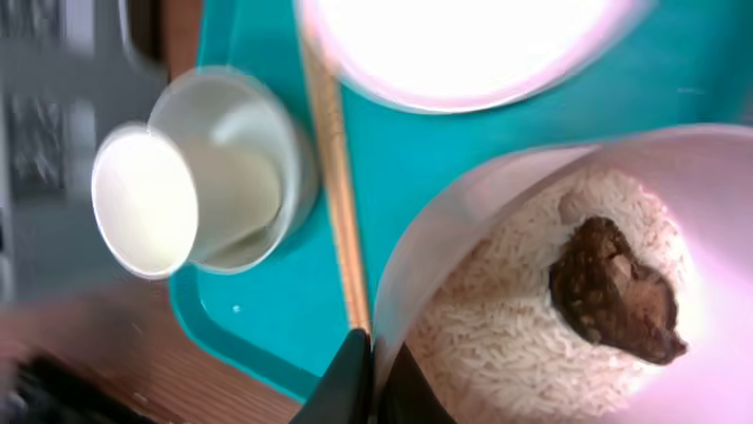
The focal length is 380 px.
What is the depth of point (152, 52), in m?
0.289
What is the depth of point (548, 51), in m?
0.187
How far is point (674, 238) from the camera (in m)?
0.124
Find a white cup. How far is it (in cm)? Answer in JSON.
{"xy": [184, 196], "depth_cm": 18.3}
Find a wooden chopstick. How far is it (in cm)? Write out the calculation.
Location: (322, 84)
Edges: (323, 184), (351, 179)
Span in pixels = √((351 − 323)² + (184 − 179)²) = 28 px
Real span ≈ 1.9 cm
Distance from the camera = focal length × real span / span in pixels = 380 × 1.9 / 28 = 25.8 cm
